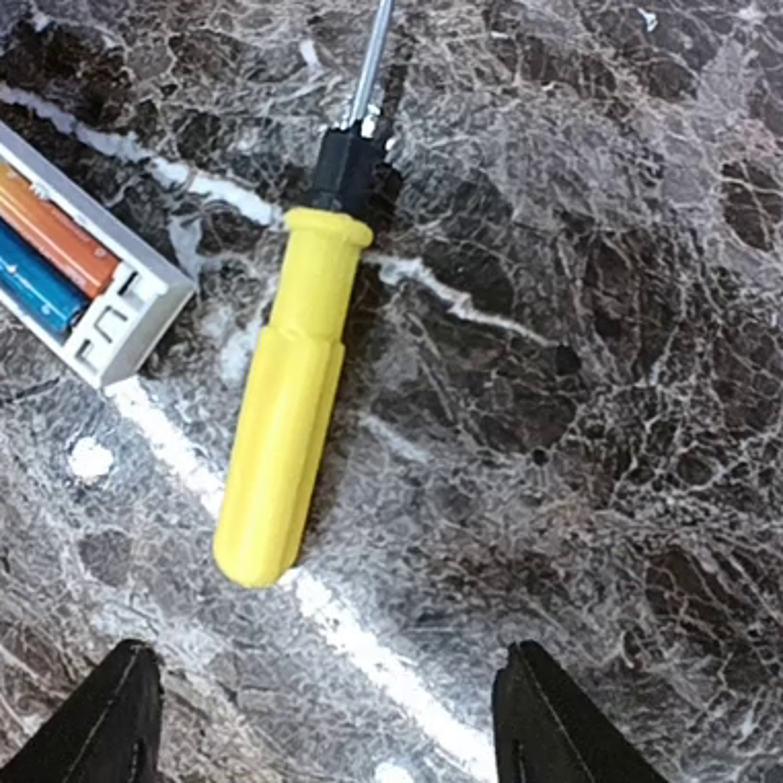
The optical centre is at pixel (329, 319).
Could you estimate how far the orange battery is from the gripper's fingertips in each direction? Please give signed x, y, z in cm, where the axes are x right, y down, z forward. (-6.2, -7.1, 5.5)
